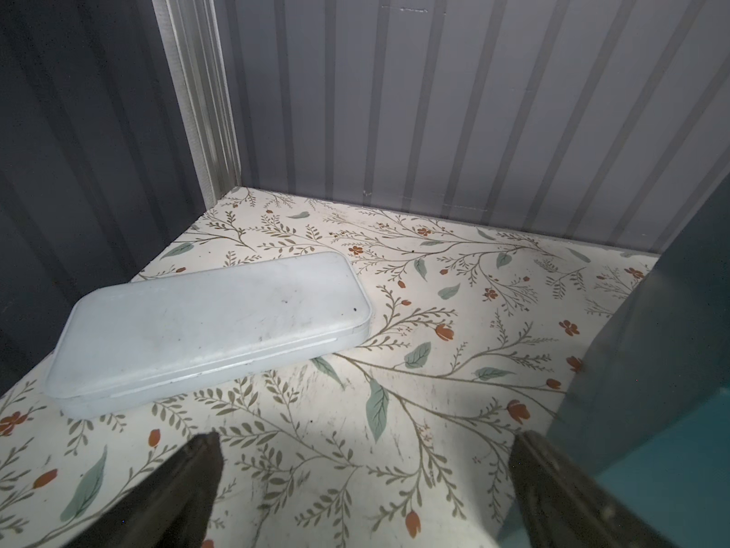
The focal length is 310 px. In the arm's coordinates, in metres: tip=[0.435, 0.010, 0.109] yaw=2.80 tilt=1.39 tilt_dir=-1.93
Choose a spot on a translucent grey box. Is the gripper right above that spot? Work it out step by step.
Translucent grey box: at (208, 328)
Going straight down, the gripper lands at: (351, 545)
Gap right in the image ≈ -0.101 m
Gap up in the image ≈ 0.099 m
Image right, in the arm's axes = (cos(yaw), sin(yaw)) = (cos(2.80), sin(2.80)) = (-0.942, 0.335)
Image up, in the arm's axes = (-sin(yaw), cos(yaw)) = (-0.335, -0.942)
Move = gap right × image right + gap up × image up = -0.101 × (-0.942, 0.335) + 0.099 × (-0.335, -0.942) = (0.062, -0.127) m
Target = tip + move = (0.435, 0.010) + (0.062, -0.127) = (0.497, -0.117) m
Distance to move = √(0.062² + (-0.127)²) = 0.141 m
Lined up (within 0.02 m)? 0.141 ≥ 0.02, so no
